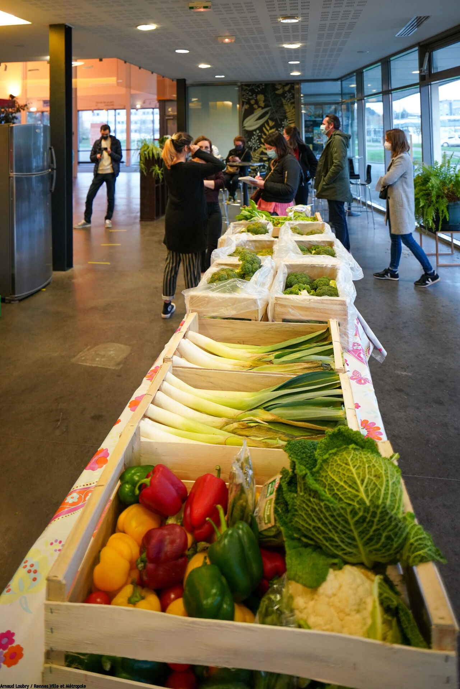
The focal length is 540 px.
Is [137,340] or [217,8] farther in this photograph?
[217,8]

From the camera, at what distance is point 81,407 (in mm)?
3363

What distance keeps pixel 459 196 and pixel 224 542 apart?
6.35 meters

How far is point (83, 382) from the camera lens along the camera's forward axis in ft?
12.2

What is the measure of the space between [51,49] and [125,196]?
944 centimetres

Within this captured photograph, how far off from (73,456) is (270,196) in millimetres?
3420

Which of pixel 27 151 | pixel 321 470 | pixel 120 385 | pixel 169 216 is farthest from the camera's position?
pixel 27 151

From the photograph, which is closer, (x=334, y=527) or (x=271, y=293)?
(x=334, y=527)

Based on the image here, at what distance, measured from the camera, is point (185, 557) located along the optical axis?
1.08m

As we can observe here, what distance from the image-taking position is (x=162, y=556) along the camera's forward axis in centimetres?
106

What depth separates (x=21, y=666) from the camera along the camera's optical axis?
1061 mm

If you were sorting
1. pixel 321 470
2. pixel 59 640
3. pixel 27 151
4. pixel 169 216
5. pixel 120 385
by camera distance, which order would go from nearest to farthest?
pixel 59 640 < pixel 321 470 < pixel 120 385 < pixel 169 216 < pixel 27 151

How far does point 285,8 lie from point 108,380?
511 cm

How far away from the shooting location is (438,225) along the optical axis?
6484 mm

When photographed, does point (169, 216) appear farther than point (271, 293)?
Yes

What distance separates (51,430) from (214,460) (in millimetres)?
2015

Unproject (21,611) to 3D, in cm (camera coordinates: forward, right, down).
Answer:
(117, -45, 58)

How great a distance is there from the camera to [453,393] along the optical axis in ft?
11.5

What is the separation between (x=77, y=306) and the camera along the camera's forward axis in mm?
5520

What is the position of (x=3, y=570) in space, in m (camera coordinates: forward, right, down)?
(2.03, -0.85, 0.85)

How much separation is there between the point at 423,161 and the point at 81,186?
1170 centimetres

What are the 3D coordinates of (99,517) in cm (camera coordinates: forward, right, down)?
(113, -27, 36)

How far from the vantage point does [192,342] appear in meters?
2.12
